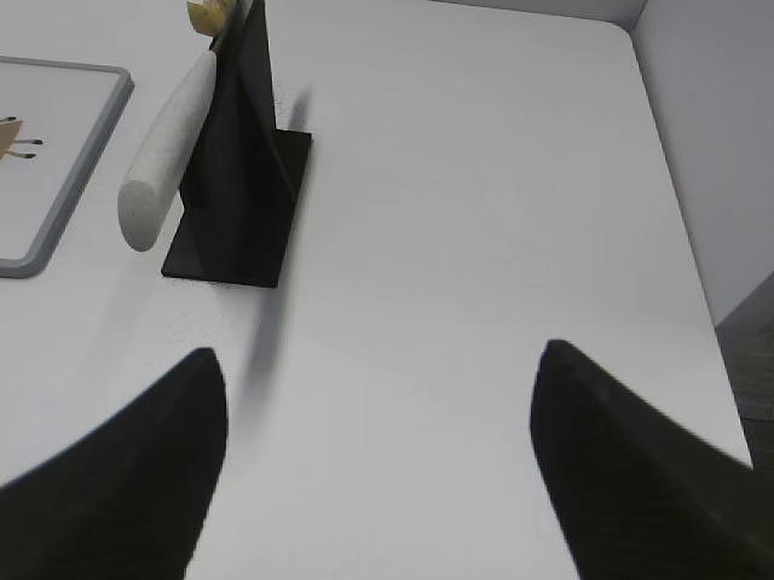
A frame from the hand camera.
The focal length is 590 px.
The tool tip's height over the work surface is 225 millimetres.
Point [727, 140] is 60 millimetres above the work surface.
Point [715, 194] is 33 millimetres above the work surface.
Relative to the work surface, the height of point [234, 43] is 122 millimetres.
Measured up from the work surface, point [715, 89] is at 67 millimetres.
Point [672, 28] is 45 millimetres above the work surface.
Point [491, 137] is 0 millimetres above the work surface.
